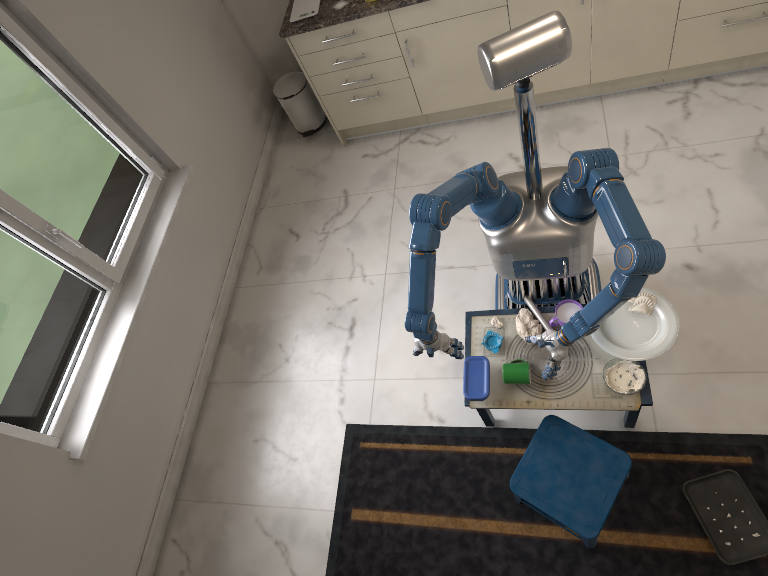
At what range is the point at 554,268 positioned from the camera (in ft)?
5.76

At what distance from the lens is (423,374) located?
8.190 feet

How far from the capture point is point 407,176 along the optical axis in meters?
3.19

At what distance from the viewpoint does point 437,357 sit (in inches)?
99.08

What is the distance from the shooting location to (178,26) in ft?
9.46

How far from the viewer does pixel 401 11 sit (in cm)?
261.2

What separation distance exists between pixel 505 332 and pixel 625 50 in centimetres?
176.7

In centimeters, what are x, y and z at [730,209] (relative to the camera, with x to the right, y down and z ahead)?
(165.5, -37.5, 240.6)

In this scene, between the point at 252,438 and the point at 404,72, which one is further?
the point at 404,72

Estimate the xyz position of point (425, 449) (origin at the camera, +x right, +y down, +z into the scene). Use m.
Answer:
(0.190, 0.740, 2.308)

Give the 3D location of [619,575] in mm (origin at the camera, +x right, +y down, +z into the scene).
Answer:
(868, 1060, 1857)

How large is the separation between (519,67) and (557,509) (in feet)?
4.73

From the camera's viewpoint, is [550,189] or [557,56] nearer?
[557,56]

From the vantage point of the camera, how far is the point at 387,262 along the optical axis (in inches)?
114.37

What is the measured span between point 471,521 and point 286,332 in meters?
1.41

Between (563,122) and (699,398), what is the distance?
1.73 m

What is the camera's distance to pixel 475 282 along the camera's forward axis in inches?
104.56

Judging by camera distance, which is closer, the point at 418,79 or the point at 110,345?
the point at 110,345

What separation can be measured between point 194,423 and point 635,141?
9.445ft

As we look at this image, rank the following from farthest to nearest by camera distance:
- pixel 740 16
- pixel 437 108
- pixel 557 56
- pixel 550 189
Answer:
pixel 437 108, pixel 740 16, pixel 550 189, pixel 557 56

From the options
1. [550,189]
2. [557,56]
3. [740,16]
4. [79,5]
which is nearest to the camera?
[557,56]

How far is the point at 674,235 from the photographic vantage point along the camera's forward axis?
243.2 cm

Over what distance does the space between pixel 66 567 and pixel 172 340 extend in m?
1.08
